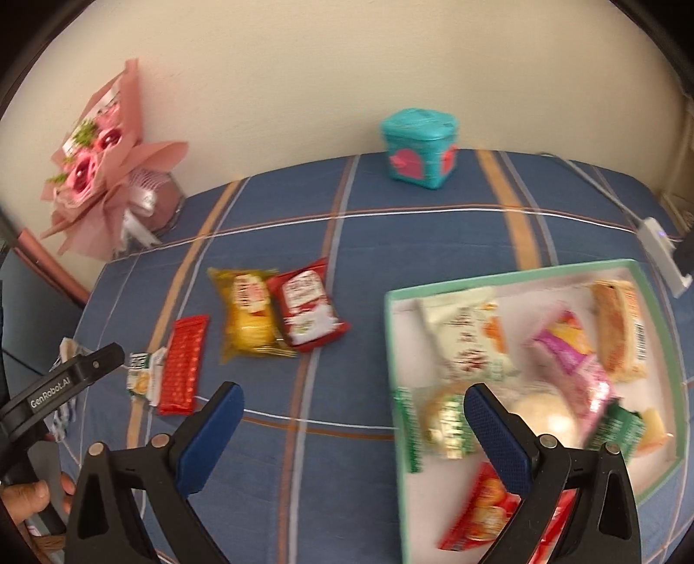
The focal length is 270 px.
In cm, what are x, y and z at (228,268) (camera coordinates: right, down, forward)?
(-15.6, -4.8, 31.3)

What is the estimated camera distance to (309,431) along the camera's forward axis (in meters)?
0.200

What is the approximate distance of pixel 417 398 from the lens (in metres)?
0.173

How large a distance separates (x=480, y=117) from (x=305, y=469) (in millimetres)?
491

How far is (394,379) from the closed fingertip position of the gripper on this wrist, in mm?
59

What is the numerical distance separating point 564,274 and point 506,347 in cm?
9.6

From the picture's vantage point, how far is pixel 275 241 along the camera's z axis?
1.027 ft

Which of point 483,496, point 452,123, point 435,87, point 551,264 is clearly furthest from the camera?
point 435,87

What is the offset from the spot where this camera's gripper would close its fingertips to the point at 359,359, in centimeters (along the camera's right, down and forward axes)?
(0.6, 0.9, 9.2)

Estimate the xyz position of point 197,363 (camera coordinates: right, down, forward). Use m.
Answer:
(-0.166, 0.062, 0.249)

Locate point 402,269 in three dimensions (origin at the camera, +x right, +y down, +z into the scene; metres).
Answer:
(0.049, -0.035, 0.253)

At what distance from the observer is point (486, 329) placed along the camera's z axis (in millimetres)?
187

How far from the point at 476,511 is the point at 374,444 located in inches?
3.73

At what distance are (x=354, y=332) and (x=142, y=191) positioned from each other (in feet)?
1.291

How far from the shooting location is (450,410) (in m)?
0.155

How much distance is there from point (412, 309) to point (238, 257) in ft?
0.742

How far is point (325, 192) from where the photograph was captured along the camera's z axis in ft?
1.127

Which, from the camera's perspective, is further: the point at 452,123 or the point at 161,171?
the point at 161,171

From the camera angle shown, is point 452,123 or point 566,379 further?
point 452,123

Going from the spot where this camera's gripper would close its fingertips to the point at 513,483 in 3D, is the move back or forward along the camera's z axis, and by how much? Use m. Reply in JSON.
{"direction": "back", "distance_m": 0.071}

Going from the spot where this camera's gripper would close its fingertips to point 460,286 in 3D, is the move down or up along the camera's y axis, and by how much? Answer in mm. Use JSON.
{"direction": "up", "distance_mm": 52}

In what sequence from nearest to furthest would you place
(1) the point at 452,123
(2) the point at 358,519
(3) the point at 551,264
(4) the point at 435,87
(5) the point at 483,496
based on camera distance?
(5) the point at 483,496
(2) the point at 358,519
(3) the point at 551,264
(1) the point at 452,123
(4) the point at 435,87

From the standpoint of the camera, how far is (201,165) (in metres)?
0.409

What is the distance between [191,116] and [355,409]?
51.7 cm

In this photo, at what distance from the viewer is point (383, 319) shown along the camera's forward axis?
23.4cm

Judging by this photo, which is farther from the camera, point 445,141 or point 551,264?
point 445,141

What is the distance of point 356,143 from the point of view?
37.1cm
